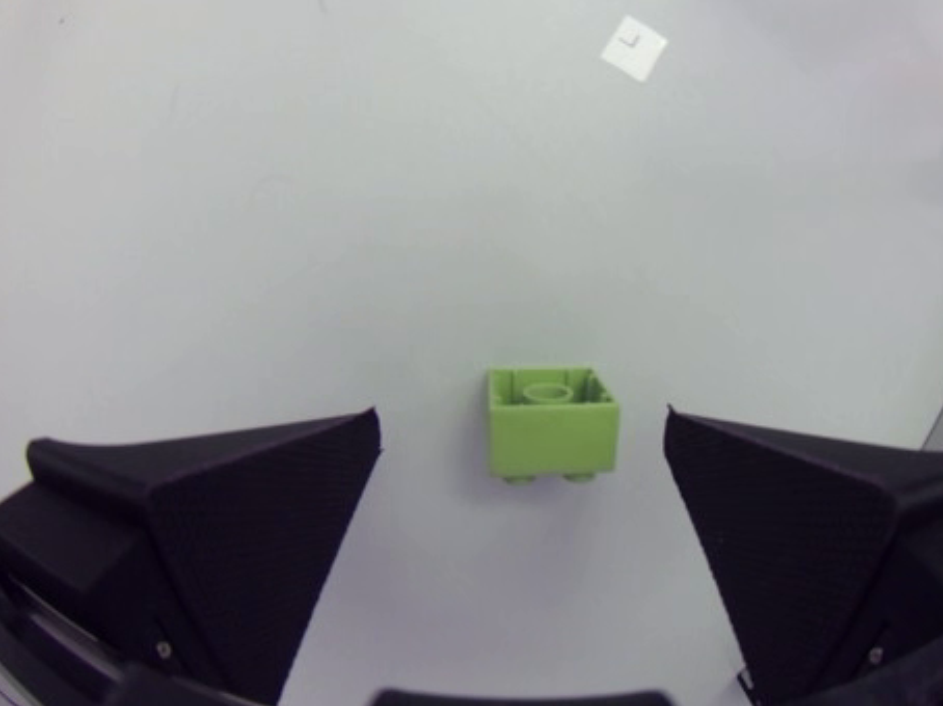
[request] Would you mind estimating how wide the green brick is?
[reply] 3.1 cm.
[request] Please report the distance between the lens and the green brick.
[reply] 10.8 cm.
